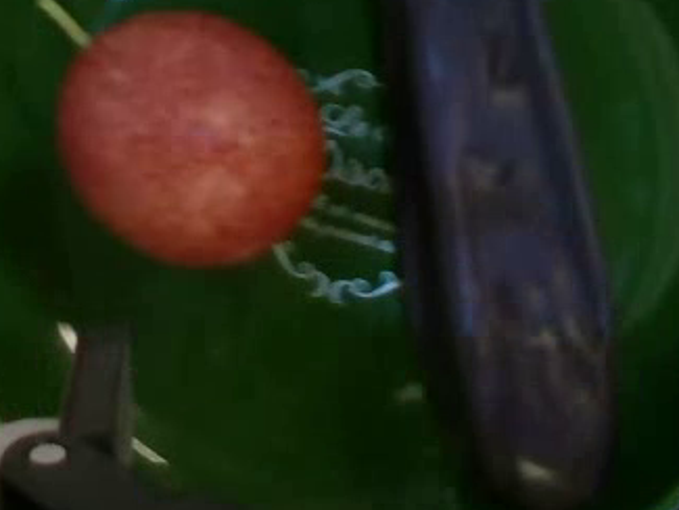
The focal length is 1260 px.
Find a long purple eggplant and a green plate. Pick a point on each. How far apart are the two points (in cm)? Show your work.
Long purple eggplant: pixel (483, 116), depth: about 29.9 cm
Green plate: pixel (673, 53), depth: about 33.0 cm
Gap across the image: about 5.9 cm
Depth gap = 33.0 - 29.9 = 3.1 cm
Straight-line distance = sqrt(gap across the image^2 + depth gap^2) = sqrt(5.9^2 + 3.1^2) = 6.7 cm
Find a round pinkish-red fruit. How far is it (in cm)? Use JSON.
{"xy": [191, 138], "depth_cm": 28.9}
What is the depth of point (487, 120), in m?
0.299
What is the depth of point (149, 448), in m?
0.334
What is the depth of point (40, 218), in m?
0.342
